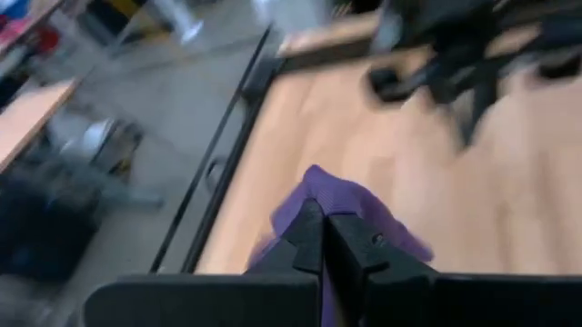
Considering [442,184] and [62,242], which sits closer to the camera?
[442,184]

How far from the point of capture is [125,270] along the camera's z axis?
1.850 metres

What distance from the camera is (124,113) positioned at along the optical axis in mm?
3178

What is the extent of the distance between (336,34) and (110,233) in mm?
2118

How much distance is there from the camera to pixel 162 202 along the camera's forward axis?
6.832ft

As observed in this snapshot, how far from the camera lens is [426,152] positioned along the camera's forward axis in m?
0.503

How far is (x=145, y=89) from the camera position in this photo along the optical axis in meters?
3.360

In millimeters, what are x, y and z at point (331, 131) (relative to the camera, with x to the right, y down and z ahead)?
(80, -74, 625)

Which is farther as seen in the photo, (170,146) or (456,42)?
(170,146)

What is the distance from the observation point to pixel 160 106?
2.948 metres

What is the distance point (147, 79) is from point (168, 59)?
36.2 cm

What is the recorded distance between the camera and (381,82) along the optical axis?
12.76 inches

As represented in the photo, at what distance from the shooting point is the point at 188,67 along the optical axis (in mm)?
3228

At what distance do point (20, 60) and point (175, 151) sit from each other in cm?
126.5

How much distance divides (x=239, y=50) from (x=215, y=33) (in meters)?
0.742

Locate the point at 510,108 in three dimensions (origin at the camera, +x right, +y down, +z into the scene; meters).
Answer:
(0.362, -0.096, 0.486)

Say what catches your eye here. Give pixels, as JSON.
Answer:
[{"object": "fabric", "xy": [342, 193]}]

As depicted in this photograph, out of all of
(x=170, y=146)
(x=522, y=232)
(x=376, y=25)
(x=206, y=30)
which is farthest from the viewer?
(x=206, y=30)
